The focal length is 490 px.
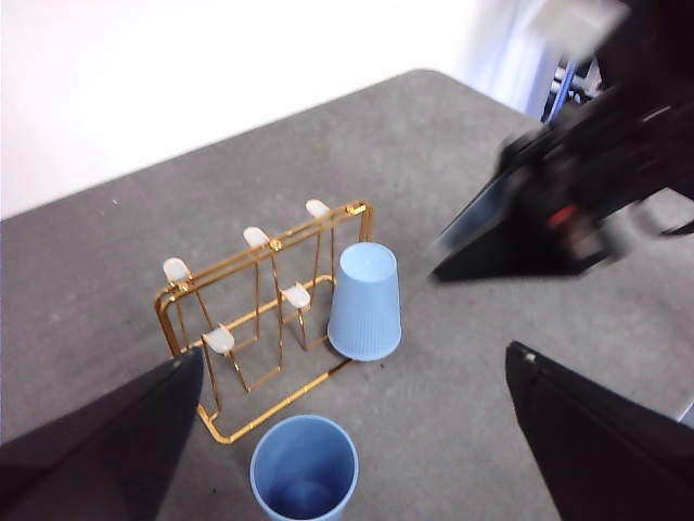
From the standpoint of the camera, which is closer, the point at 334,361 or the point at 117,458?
the point at 117,458

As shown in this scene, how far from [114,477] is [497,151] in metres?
0.90

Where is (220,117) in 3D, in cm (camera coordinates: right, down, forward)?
(-23.3, -24.9, 85.8)

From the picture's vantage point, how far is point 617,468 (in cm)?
8.7

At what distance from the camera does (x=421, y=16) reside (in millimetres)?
1032

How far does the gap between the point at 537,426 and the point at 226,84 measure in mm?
828

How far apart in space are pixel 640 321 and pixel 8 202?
885 mm

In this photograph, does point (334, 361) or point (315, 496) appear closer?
point (315, 496)

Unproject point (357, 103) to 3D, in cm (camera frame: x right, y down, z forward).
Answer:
(0.4, -32.0, 100.0)

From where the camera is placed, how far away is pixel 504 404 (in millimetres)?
552

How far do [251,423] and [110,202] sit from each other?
0.44 m

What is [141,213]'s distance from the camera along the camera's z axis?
739 millimetres

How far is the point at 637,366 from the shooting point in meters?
0.60

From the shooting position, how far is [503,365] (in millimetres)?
588

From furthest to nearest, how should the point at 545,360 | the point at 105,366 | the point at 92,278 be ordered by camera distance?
1. the point at 92,278
2. the point at 105,366
3. the point at 545,360

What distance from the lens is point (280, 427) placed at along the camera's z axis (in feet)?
1.34

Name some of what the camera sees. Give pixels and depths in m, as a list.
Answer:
- rack [261,305]: 0.634 m
- upright cup [305,470]: 0.462 m
- inverted cup [365,305]: 0.491 m

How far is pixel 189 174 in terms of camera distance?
810mm
